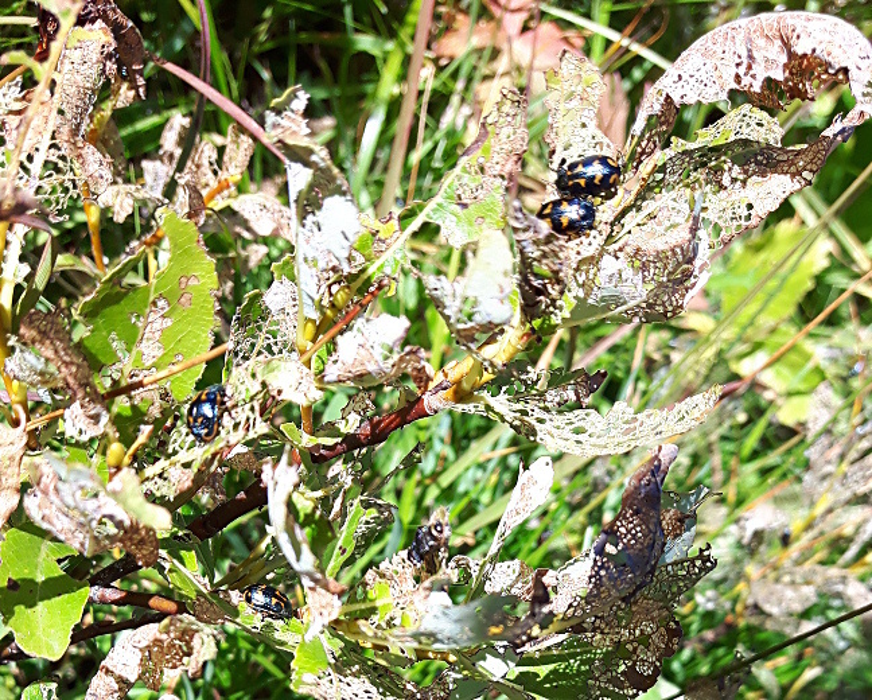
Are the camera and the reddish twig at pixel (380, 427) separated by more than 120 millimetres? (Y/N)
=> Y
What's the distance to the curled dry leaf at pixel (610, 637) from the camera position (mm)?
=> 173 millimetres
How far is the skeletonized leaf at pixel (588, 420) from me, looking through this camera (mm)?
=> 161 millimetres
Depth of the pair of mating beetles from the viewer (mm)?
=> 164 millimetres
